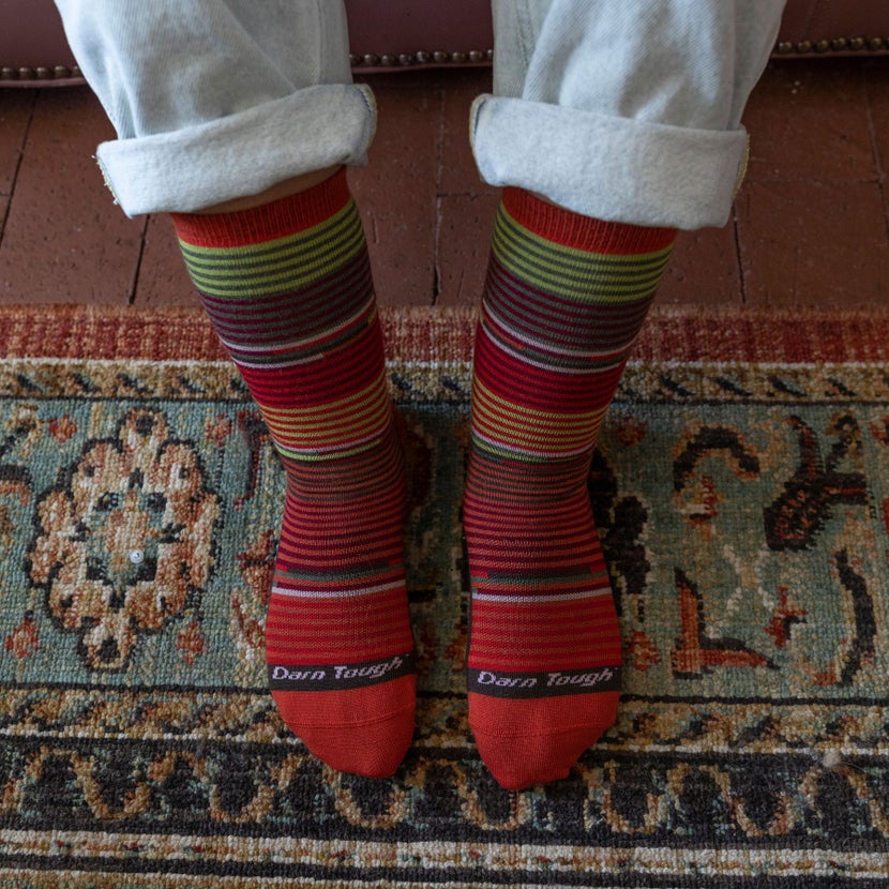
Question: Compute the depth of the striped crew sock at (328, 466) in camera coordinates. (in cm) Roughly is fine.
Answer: roughly 83 centimetres

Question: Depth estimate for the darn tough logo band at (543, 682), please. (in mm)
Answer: roughly 832 millimetres

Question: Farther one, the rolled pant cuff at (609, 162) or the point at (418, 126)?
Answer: the point at (418, 126)

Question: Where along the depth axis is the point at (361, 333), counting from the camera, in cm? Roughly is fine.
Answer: roughly 76 centimetres

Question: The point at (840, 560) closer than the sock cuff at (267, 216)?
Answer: no

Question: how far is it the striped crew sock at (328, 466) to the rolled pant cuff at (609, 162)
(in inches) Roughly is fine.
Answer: roughly 12 inches

